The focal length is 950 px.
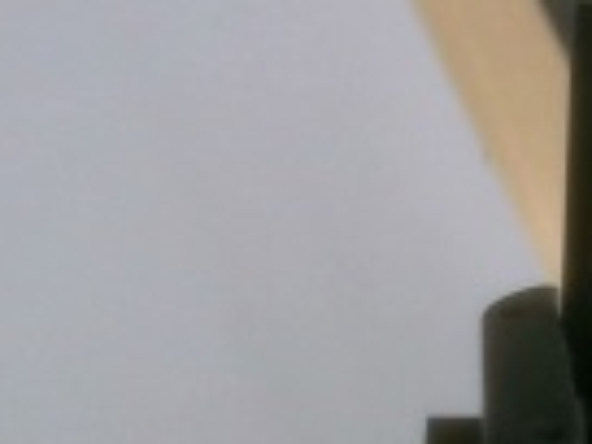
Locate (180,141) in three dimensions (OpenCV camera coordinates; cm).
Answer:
(-3.4, -2.4, 31.1)

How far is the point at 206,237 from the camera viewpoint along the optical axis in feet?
0.98

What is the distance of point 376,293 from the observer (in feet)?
1.04

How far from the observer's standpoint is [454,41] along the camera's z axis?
1.320ft

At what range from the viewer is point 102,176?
295mm

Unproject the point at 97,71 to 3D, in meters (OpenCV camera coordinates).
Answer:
(-0.058, -0.045, 0.310)

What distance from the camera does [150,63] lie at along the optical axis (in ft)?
1.05

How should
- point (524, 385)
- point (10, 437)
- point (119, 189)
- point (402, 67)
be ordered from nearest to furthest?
point (524, 385) → point (10, 437) → point (119, 189) → point (402, 67)

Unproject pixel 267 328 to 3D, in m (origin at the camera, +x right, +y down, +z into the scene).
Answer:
(-0.008, 0.033, 0.295)

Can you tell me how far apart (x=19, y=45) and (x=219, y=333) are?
0.10 m

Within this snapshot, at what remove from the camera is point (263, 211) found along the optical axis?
313mm

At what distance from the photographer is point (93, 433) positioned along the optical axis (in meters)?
0.26

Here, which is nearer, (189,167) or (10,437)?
(10,437)

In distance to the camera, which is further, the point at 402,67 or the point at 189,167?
the point at 402,67

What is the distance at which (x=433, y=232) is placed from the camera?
0.34 metres

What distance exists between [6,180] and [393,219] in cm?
12.4

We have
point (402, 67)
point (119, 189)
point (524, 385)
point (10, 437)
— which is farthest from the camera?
point (402, 67)

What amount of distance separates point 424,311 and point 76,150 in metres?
0.12

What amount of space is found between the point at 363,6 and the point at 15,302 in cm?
17.7

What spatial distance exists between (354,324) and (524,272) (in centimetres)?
7.9

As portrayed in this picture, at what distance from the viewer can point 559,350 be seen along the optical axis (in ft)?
0.30

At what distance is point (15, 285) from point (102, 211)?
3.4 centimetres
